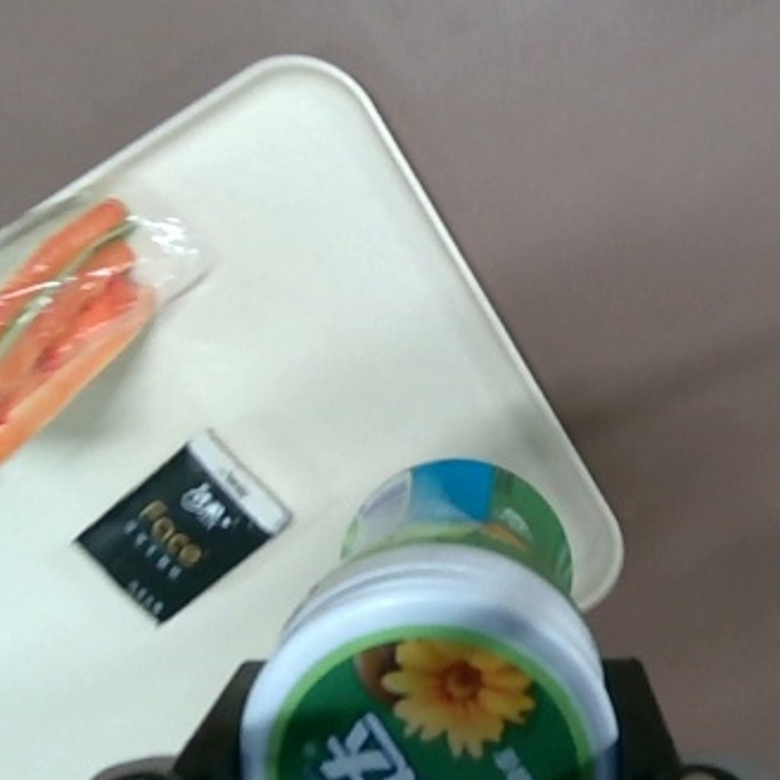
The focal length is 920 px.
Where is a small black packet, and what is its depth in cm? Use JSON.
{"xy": [197, 515], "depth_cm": 38.8}
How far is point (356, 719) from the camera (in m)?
0.126
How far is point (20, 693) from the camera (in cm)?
44.7
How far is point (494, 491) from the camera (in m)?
0.189
